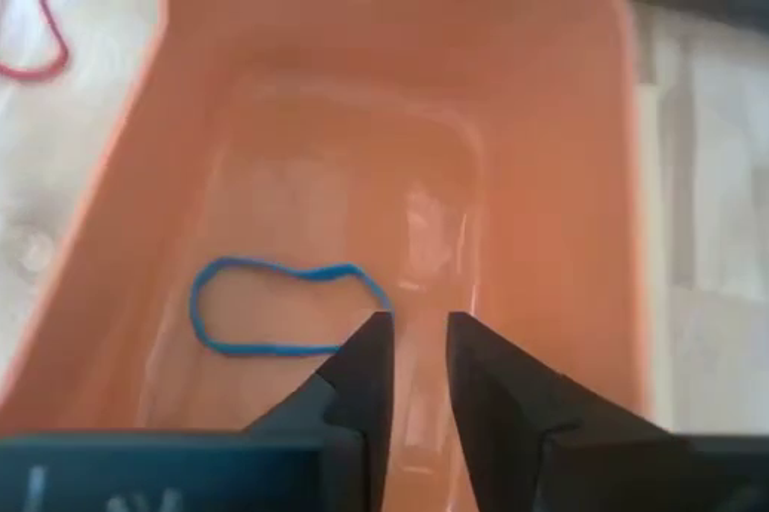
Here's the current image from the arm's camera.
fingertips to the orange bin near column 548, row 223 (m; positive means left and down and forward) = (-0.049, -0.012, 0.062)
